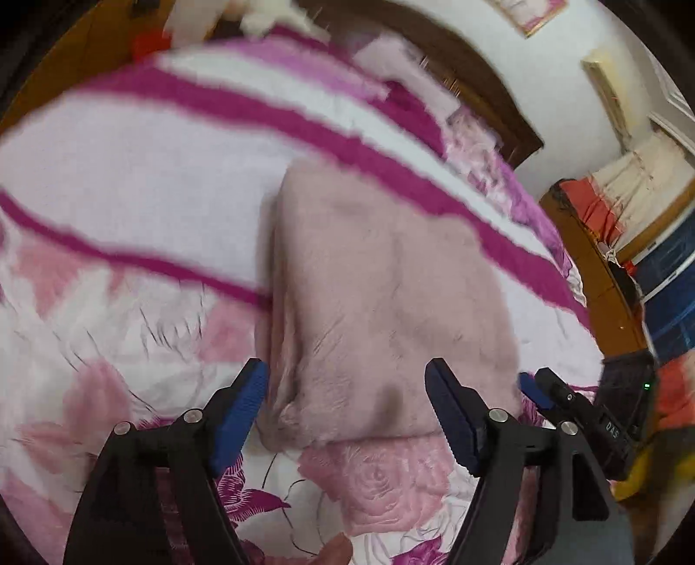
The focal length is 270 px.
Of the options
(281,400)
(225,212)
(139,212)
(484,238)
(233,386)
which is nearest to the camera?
(233,386)

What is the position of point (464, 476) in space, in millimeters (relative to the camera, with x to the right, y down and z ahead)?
(92, 144, 156)

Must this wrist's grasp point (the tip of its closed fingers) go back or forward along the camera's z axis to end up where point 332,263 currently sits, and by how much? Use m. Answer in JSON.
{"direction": "forward", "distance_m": 0.028}

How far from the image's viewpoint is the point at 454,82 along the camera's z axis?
1.28m

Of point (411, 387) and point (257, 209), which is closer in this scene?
point (411, 387)

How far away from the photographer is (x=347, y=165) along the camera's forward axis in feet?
1.07

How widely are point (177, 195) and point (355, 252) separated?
5.61 inches

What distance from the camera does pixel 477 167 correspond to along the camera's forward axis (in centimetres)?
75.8

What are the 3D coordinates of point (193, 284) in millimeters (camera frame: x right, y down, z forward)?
(-90, -4, 139)

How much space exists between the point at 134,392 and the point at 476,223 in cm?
57.1

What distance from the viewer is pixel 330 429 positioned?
0.11 meters

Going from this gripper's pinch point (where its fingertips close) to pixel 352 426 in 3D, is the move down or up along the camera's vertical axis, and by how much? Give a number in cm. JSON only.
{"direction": "down", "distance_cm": 3.1}

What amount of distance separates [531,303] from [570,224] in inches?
80.02

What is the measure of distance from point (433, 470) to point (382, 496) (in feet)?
0.15

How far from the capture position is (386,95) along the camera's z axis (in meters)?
0.92

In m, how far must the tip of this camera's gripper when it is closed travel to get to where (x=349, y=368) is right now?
0.004

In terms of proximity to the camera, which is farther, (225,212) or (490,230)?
(490,230)

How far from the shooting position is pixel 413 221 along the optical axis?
0.25 metres

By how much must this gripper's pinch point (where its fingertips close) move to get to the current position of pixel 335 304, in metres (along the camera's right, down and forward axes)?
(-0.006, -0.028, 0.013)

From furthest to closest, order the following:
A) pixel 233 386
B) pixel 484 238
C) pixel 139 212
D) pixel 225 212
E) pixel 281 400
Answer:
pixel 484 238, pixel 225 212, pixel 139 212, pixel 281 400, pixel 233 386

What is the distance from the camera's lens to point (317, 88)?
527 millimetres

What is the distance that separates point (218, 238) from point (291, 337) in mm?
91

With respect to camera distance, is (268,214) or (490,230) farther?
(490,230)

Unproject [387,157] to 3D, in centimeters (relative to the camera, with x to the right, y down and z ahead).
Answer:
(7.3, -24.4, 43.6)

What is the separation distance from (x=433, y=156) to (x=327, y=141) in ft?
1.31

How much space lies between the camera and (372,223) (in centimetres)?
20.5

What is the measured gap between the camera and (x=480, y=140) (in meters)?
0.96
